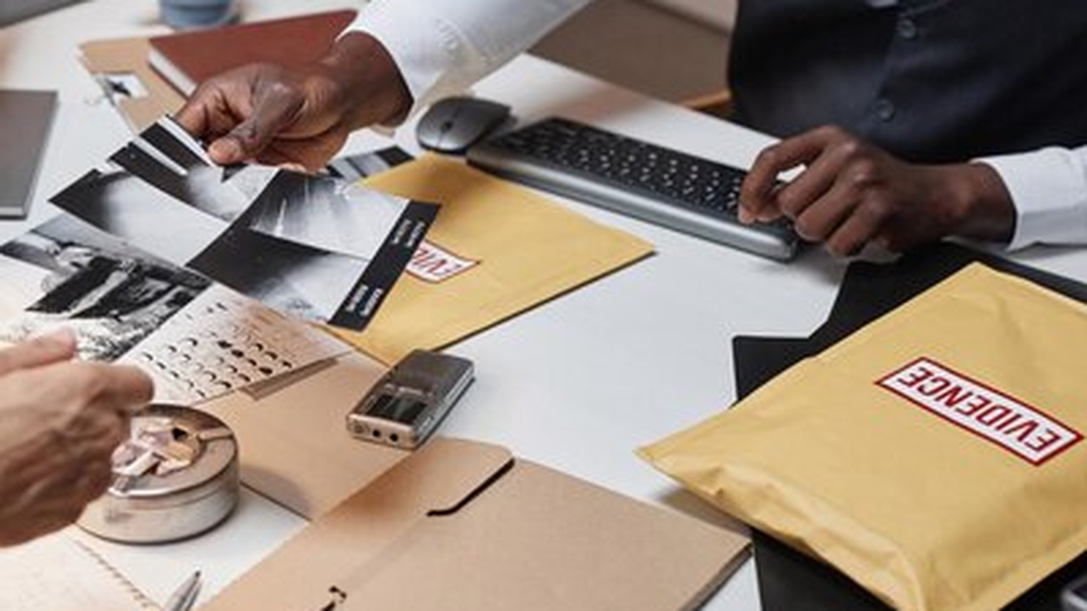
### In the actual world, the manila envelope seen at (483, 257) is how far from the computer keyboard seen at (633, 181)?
Somewhere around 0.15 meters.

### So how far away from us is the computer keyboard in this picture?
Roughly 2.05 meters from the viewpoint.

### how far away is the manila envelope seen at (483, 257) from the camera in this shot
Around 1.96 meters.

